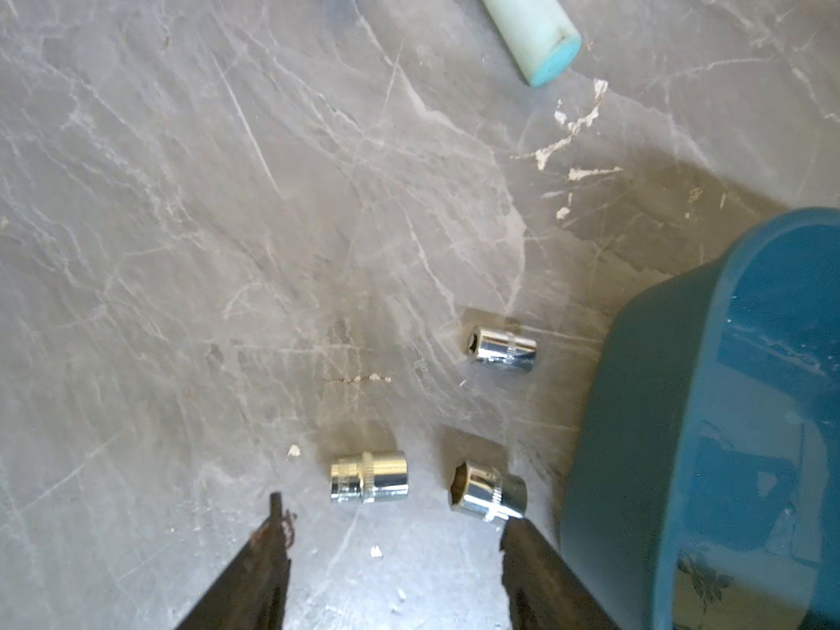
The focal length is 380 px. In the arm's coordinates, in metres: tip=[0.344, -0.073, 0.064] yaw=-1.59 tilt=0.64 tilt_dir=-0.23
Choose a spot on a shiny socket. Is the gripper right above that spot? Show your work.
Shiny socket: at (367, 475)
Spot straight below the gripper: (371, 488)
Error right in the image ≈ -0.002 m
Error up in the image ≈ 0.004 m
Image right, in the arm's axes = (cos(yaw), sin(yaw)) = (cos(-1.59), sin(-1.59)) = (-0.019, -1.000)
Image up, in the arm's axes = (-sin(yaw), cos(yaw)) = (1.000, -0.019)
Move = error right × image right + error up × image up = -0.002 × (-0.019, -1.000) + 0.004 × (1.000, -0.019) = (0.004, 0.002) m
New position = tip + move = (0.344, -0.073) + (0.004, 0.002) = (0.348, -0.071) m
Distance to move = √(0.004² + 0.002²) = 0.004 m
Lined up (within 0.02 m)? 0.004 < 0.02, so yes
